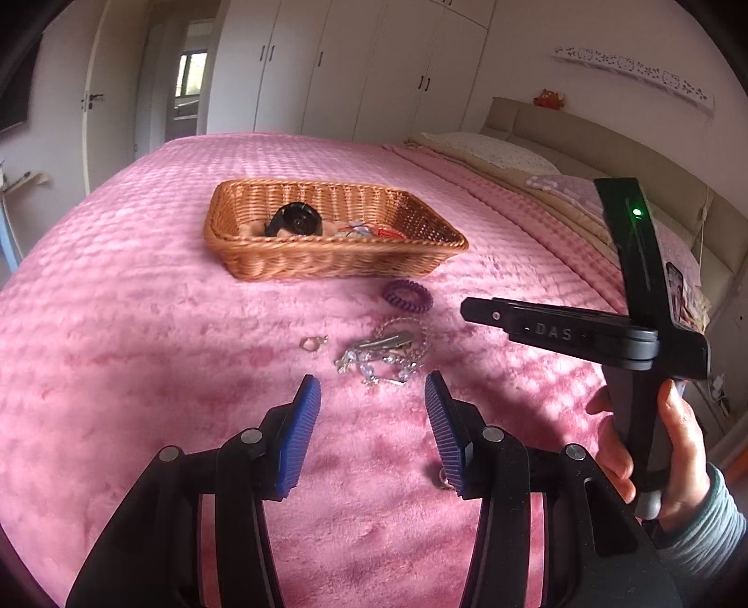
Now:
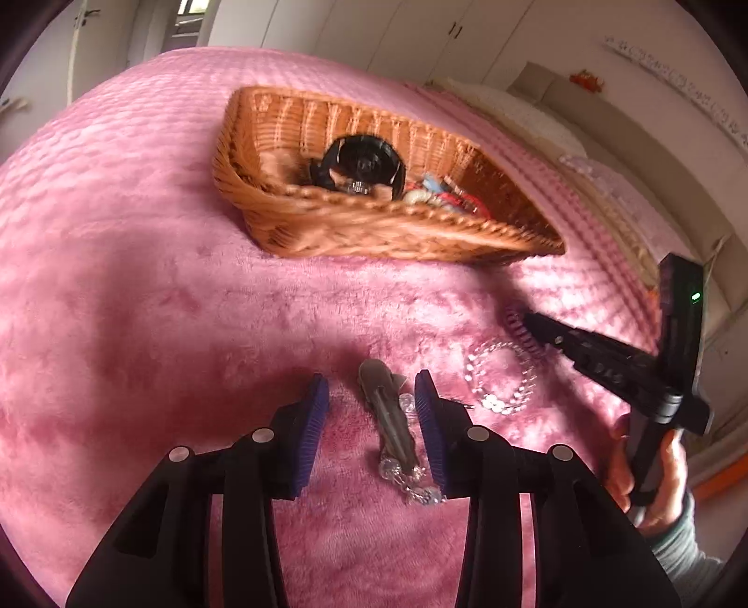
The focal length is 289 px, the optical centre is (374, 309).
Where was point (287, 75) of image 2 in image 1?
[270, 159]
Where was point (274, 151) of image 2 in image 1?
[250, 223]
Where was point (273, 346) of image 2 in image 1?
[235, 320]
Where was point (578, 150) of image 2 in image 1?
[548, 170]
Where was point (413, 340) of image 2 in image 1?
[322, 318]
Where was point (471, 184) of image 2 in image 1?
[403, 220]
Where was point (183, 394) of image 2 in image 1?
[185, 339]
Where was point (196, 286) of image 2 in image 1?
[198, 296]
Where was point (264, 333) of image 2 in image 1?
[231, 315]
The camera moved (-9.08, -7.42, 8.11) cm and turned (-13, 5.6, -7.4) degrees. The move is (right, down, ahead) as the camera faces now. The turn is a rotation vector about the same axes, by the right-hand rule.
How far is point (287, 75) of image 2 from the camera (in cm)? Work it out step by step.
Same point in image 1: (270, 159)
Lens distortion: too large to triangulate
Estimated depth ≈ 47.3 cm
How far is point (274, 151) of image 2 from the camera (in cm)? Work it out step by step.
Same point in image 1: (250, 223)
Lens distortion: too large to triangulate
Estimated depth ≈ 21.9 cm
